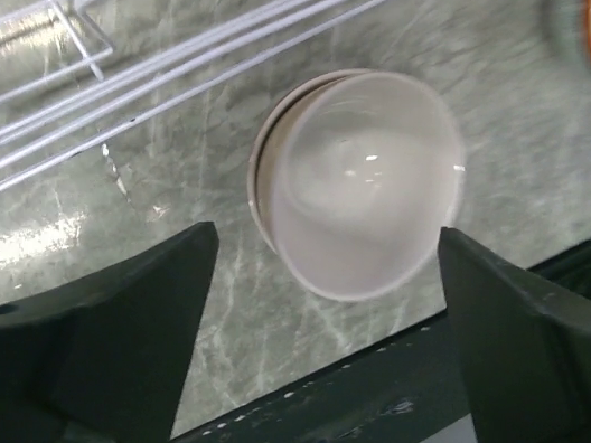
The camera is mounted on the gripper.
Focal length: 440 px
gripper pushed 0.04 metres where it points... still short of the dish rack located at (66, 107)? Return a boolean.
true
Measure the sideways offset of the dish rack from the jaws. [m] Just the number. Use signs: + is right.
-0.145
